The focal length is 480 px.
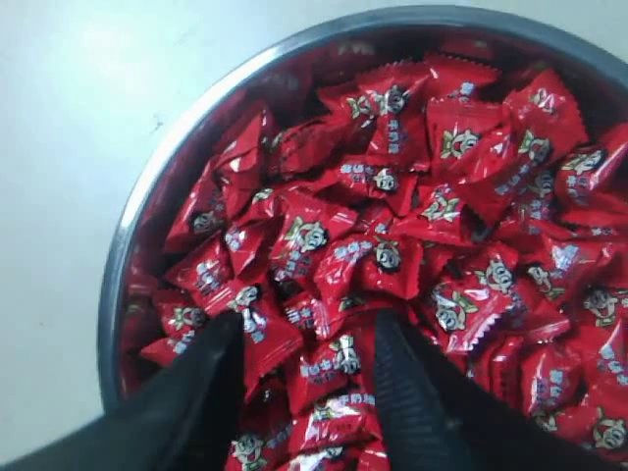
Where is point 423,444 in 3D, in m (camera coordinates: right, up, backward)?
(0.018, -0.037, -0.079)

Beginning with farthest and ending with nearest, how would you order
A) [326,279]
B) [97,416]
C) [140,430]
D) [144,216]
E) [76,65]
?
[76,65] > [97,416] > [144,216] > [326,279] > [140,430]

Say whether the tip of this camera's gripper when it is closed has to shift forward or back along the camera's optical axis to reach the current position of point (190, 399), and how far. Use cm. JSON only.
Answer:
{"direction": "back", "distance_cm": 4.3}

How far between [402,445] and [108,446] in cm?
5.5

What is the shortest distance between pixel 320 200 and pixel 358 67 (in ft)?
0.184

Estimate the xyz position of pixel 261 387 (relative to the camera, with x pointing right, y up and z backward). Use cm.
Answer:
(-2.1, -7.0, -19.7)

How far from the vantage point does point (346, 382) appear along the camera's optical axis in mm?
187

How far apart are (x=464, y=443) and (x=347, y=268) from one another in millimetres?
107

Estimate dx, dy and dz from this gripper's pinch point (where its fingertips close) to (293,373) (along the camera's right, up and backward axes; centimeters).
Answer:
(-0.7, -2.9, -6.7)

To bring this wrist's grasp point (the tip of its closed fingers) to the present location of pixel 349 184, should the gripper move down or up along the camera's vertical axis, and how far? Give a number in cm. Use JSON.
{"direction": "up", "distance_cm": 4.4}

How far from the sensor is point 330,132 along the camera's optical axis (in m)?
0.195

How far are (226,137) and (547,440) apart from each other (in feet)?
0.526

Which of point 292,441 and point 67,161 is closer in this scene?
point 292,441

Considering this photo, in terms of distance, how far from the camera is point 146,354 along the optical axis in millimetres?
193

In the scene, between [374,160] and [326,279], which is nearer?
[326,279]

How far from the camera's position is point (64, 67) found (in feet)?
0.821

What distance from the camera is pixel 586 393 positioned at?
170 millimetres

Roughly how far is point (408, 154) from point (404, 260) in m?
0.044

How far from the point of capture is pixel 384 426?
107mm

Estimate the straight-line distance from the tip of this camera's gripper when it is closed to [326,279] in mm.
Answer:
55

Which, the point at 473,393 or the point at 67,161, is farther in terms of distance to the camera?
the point at 67,161

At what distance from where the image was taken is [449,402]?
0.077 metres

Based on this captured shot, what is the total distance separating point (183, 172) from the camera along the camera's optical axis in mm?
201

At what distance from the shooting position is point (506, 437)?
0.219 ft

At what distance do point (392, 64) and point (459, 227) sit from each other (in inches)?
2.66

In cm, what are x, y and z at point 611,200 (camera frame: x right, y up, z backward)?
(10.2, 0.5, -16.6)

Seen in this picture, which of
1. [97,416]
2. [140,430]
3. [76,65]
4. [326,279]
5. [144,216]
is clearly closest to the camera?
[140,430]
